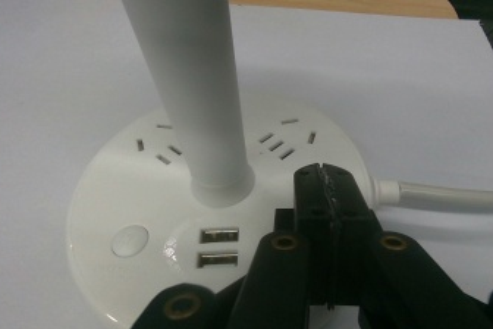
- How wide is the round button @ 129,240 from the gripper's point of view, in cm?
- 1.2 centimetres
